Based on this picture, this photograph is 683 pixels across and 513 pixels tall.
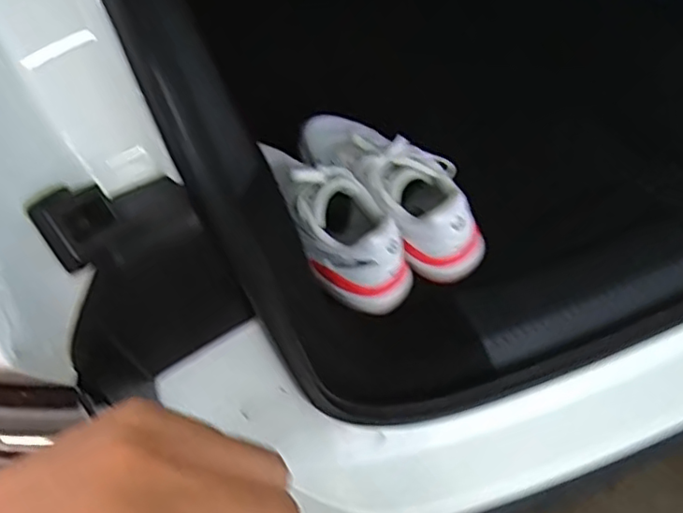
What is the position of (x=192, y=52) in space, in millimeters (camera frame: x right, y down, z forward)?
(-84, -115, 340)

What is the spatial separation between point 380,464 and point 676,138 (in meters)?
0.555

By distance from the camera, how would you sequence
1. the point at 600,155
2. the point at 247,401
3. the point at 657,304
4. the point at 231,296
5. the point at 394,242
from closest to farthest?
the point at 231,296 → the point at 247,401 → the point at 394,242 → the point at 657,304 → the point at 600,155

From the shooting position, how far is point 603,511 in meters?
1.273

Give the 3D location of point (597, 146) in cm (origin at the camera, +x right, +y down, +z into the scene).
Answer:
(32.6, -14.0, 76.8)

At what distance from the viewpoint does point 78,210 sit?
30.8 centimetres

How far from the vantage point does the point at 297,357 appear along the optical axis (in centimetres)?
51.3

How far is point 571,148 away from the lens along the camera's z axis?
2.523ft

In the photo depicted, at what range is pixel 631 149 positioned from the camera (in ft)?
2.528

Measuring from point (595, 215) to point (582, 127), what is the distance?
5.01 inches

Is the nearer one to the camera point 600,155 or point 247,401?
point 247,401

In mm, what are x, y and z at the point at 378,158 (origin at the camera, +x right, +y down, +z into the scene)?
(41, -108, 663)

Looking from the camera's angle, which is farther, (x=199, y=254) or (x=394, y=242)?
(x=394, y=242)

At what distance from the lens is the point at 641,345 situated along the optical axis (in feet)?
2.195

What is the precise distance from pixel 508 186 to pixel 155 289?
54.1cm

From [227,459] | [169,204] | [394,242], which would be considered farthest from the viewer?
[394,242]

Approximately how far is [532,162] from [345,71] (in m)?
0.430

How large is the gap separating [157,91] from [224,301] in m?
0.146

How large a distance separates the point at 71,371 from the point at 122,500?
14.6 centimetres

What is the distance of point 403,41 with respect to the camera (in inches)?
41.49

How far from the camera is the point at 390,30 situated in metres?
1.045

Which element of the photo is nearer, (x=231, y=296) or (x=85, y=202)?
(x=85, y=202)

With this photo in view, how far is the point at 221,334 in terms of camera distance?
42.9 centimetres
